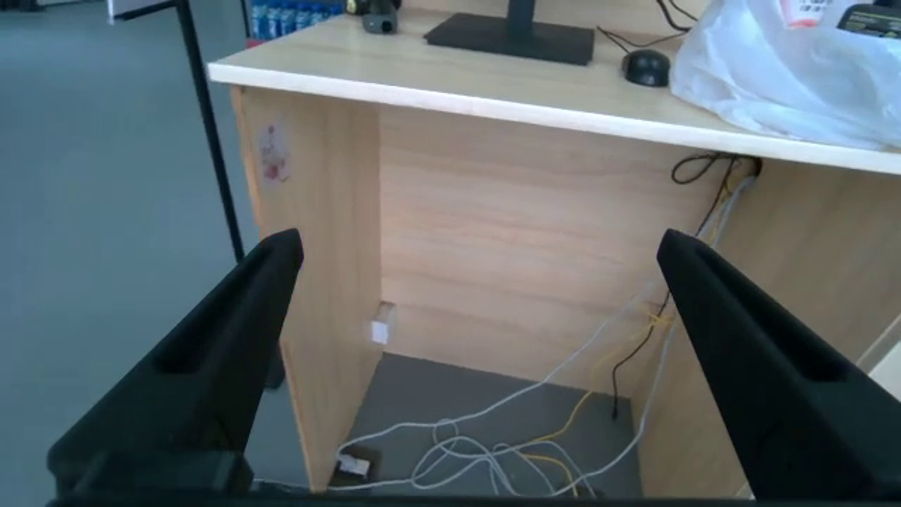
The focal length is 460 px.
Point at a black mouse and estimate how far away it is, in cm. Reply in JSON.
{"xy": [645, 62], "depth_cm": 52.6}
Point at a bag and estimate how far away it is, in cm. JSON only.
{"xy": [796, 82], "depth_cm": 39.3}
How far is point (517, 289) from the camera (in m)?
1.128
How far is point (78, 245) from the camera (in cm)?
179.8
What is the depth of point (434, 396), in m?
1.235
